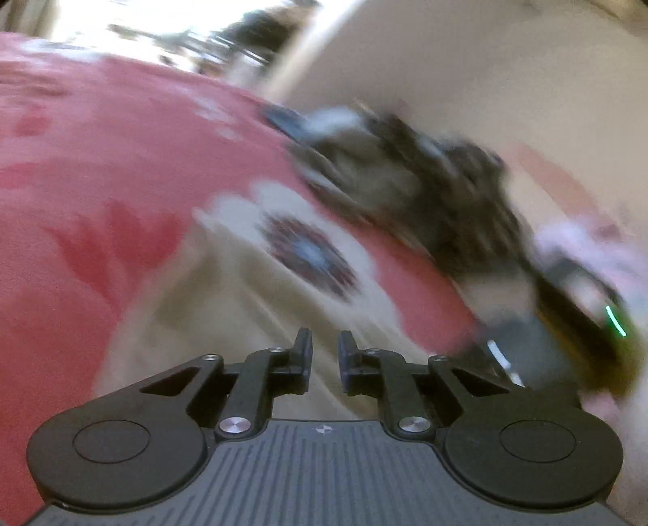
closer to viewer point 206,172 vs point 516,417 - point 516,417
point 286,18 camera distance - 133 centimeters
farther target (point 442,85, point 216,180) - point 442,85
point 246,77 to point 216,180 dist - 161 centimeters
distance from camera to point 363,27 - 119 centimeters
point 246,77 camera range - 153 centimeters
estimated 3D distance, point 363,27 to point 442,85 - 57 centimeters
